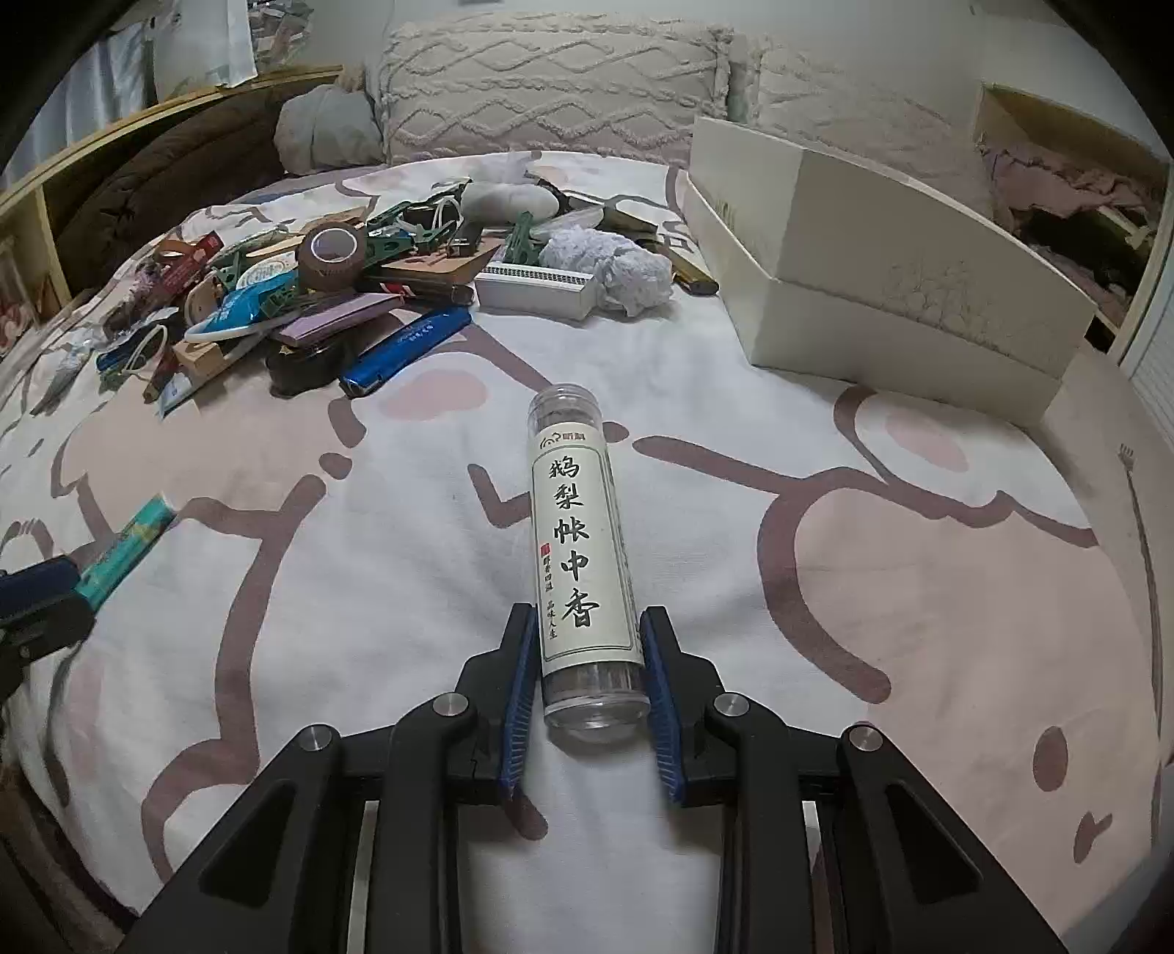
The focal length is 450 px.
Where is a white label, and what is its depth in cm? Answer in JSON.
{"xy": [585, 597], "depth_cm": 10.1}
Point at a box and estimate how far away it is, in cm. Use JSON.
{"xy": [845, 269], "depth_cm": 16.8}
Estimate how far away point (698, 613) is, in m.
0.114
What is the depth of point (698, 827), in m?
0.078
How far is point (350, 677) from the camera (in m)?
0.093
